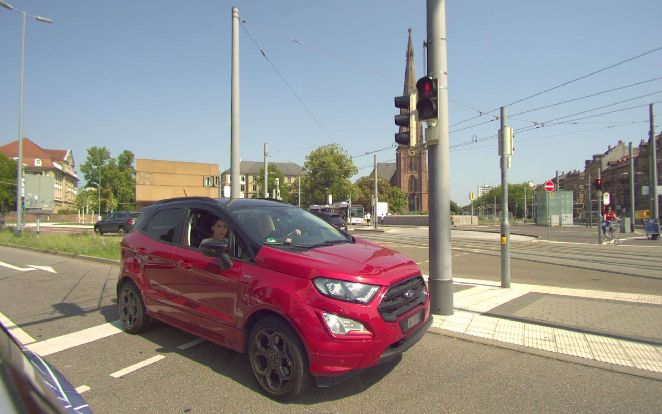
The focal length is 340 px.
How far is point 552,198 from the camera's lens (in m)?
41.5

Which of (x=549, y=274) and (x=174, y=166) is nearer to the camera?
(x=549, y=274)

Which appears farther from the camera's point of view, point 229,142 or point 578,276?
point 229,142

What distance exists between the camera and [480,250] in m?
13.7

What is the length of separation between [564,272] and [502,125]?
4.21m

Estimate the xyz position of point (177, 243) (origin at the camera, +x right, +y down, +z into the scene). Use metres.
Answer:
(-1.81, 0.45, 4.18)

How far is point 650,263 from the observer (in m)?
9.89

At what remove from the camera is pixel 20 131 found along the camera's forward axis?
18368 mm

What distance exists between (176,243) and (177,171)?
40.7 m

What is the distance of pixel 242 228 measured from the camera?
4.57m

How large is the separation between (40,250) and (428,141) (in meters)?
14.2

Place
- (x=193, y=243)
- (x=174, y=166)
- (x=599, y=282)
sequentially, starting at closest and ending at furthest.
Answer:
(x=193, y=243)
(x=599, y=282)
(x=174, y=166)

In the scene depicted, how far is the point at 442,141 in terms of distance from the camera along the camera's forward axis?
471cm

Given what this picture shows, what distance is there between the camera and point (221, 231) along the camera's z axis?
5139 mm

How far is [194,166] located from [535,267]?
3989 cm

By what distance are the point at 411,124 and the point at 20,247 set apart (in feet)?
54.7

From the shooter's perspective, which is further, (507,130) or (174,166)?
(174,166)

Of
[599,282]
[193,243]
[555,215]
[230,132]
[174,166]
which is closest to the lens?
[193,243]

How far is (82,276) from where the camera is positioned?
26.2 ft

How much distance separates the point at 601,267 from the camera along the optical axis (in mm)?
9030

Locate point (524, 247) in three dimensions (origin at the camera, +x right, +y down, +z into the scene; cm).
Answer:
(863, 178, 1496)

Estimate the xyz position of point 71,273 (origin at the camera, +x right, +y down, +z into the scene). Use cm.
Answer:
(-619, 161, 839)

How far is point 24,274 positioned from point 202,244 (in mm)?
7216
